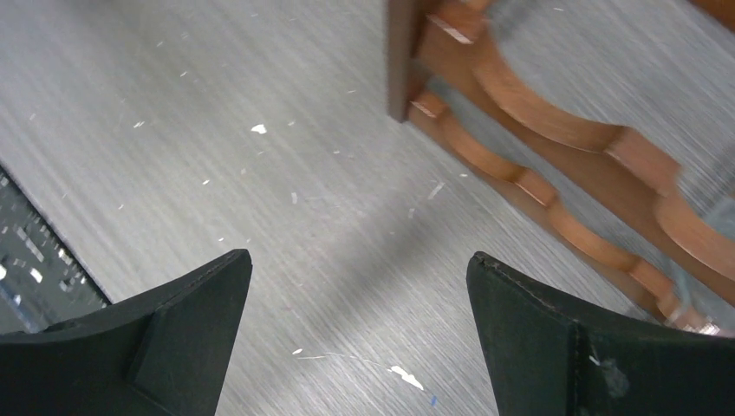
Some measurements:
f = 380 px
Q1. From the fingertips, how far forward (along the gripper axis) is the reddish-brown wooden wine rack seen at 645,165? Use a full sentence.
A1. Along the gripper's pointing direction, the reddish-brown wooden wine rack seen at 645,165 lies ahead of the fingertips by 2.3 centimetres.

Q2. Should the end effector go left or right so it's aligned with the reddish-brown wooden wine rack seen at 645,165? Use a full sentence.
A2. With the gripper as reference, the reddish-brown wooden wine rack seen at 645,165 sits to the right.

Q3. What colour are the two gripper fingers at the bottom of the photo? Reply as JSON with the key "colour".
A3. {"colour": "black"}

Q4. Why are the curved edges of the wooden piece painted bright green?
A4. They aren't green; they're reddish-brown.

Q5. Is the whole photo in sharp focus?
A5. No, parts of it look soft and blurry, including the wooden piece at the upper right.

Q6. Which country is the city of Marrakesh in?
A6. Morocco

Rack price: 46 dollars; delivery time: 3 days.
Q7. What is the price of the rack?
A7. The rack costs 46 dollars.

